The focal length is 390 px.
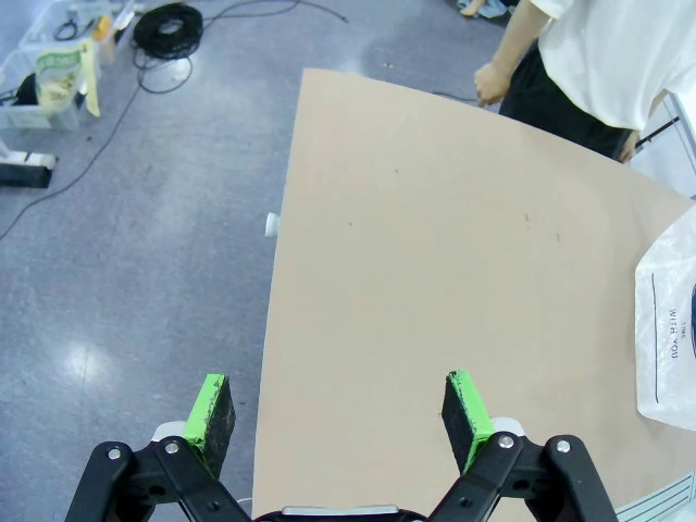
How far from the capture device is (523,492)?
9.0cm

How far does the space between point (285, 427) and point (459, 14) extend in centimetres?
265.7

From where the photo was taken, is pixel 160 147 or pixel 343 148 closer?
pixel 343 148

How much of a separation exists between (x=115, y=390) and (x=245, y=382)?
46.1 centimetres

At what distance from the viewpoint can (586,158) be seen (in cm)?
56.8

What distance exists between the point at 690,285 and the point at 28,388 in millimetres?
1824

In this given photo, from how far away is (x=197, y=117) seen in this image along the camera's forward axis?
1.494 meters

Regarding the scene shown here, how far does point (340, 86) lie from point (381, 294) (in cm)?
28.8

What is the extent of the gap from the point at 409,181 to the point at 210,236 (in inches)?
41.59

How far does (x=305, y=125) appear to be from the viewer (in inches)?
18.37

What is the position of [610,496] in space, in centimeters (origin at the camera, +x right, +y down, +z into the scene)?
(37.0, 32.3, 39.8)

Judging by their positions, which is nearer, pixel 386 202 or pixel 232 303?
pixel 386 202

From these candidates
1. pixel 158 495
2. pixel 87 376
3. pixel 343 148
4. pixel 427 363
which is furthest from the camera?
pixel 87 376

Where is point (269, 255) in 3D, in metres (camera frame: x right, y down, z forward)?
(-0.280, -0.042, 1.390)

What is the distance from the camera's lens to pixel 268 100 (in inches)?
62.61

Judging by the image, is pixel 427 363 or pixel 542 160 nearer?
pixel 427 363

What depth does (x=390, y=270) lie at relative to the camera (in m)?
0.430

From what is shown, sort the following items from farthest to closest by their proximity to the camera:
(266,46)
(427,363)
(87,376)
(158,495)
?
(266,46)
(87,376)
(427,363)
(158,495)

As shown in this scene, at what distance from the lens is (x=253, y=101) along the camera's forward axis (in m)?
1.575

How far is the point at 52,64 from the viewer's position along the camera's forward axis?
1.132 metres

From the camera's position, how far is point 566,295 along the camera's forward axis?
473 millimetres

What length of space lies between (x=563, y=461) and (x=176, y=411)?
1.318m

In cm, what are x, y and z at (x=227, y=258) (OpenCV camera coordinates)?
(-42.4, -3.0, 135.4)
